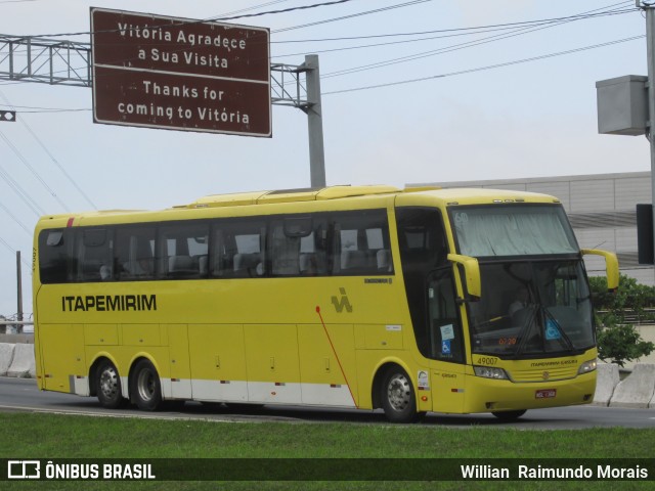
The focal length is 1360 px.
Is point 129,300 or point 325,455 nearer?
point 325,455

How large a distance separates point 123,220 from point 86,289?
5.41 feet

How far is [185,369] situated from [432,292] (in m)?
6.12

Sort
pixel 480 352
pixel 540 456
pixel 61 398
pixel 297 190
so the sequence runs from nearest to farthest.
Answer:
1. pixel 540 456
2. pixel 480 352
3. pixel 297 190
4. pixel 61 398

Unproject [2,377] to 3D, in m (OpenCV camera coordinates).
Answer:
(-9.10, 3.71, 38.06)

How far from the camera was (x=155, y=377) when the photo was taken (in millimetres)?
24859

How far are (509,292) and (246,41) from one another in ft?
45.5

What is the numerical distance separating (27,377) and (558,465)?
2762 centimetres

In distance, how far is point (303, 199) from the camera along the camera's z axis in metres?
22.2

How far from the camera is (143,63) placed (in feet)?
96.6

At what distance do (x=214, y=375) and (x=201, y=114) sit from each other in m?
8.57

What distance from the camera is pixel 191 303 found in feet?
78.0

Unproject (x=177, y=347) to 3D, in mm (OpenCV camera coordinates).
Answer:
(-2677, 1818, 24266)

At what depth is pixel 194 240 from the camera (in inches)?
934

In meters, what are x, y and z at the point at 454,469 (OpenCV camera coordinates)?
(1.20, 2.10, 12.77)

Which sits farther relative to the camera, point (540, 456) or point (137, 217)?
point (137, 217)

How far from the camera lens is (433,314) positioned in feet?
64.7

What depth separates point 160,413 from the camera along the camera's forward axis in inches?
936

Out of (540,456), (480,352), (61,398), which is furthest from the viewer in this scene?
(61,398)

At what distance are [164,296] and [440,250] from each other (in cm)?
659

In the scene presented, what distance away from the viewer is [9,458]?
1532cm

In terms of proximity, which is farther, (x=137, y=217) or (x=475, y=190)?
(x=137, y=217)

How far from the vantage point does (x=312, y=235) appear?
2158 centimetres
